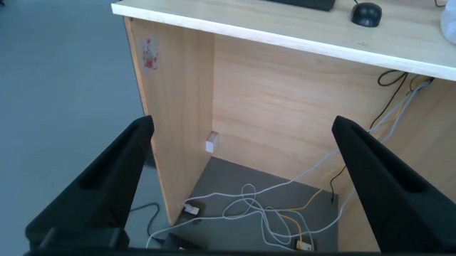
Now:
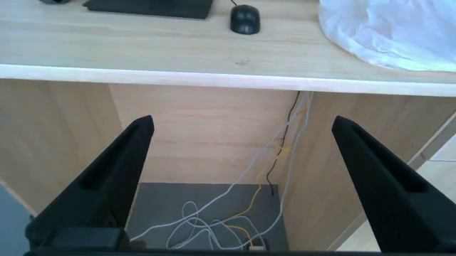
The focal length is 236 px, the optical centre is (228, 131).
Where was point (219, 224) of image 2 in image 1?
[273, 211]
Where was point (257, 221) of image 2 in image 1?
[310, 220]
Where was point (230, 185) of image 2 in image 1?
[290, 180]
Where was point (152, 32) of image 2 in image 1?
[288, 15]
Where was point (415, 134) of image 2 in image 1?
out of view
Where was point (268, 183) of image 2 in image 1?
[330, 188]
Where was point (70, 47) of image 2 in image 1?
[232, 16]
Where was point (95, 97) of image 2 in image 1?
[205, 69]
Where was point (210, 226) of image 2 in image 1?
[264, 210]
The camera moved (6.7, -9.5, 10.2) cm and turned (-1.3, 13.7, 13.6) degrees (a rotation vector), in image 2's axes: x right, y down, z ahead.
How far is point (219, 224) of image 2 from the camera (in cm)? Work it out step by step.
Match in image 1: (273, 211)
Lens distortion: small
With the camera's turn undone = (273, 211) rotated by (1.3, -13.7, -13.6) degrees = (233, 197)
Disparity in y = 197 - 224 = -27 px
Pixels from centre = 197 - 131 = 66 px
Depth = (focal length × move down - pixels from centre × move ahead) / disparity = (236 × (-9.5) - 66 × 10.2) / (-27) = (-2242 - 673.2) / (-27) = -2915.2 / (-27) = 108.0 cm
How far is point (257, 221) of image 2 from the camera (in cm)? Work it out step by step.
Match in image 1: (310, 220)
Lens distortion: small
With the camera's turn undone = (310, 220) rotated by (1.3, -13.7, -13.6) degrees = (267, 195)
Disparity in y = 195 - 221 = -26 px
Pixels from centre = 195 - 131 = 64 px
Depth = (focal length × move down - pixels from centre × move ahead) / disparity = (236 × (-9.5) - 64 × 10.2) / (-26) = (-2242 - 652.8) / (-26) = -2894.8 / (-26) = 111.3 cm
